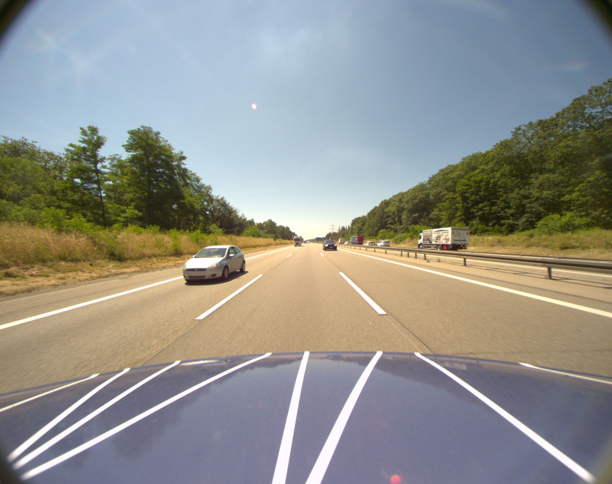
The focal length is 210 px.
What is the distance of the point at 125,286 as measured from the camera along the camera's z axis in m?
9.20

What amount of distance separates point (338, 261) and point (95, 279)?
14.0 m

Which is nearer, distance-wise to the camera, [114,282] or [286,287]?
[286,287]

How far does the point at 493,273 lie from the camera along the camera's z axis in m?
9.68

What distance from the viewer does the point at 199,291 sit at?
25.7 feet

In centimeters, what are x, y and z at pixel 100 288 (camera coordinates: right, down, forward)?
(-861, 183, 895)

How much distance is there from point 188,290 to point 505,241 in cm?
4203

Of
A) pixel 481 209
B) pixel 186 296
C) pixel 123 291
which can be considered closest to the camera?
pixel 186 296

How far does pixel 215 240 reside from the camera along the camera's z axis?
2942 cm

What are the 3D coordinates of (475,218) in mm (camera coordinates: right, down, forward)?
(40426, -6107, 51664)

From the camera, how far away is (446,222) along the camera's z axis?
62.9 metres

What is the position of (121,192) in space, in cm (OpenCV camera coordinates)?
(-2894, -798, 3344)

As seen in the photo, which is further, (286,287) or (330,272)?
(330,272)

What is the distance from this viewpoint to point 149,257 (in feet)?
53.0

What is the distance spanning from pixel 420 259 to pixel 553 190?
4052 centimetres

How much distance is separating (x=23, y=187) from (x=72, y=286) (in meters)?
23.4

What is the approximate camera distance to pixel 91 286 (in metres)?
9.38

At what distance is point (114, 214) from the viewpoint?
2934cm

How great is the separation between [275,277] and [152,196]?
34604mm

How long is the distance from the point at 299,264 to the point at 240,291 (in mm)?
8728

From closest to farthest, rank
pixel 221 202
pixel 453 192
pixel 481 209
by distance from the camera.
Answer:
1. pixel 481 209
2. pixel 453 192
3. pixel 221 202

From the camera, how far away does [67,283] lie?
369 inches

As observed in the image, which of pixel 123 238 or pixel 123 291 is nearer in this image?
pixel 123 291
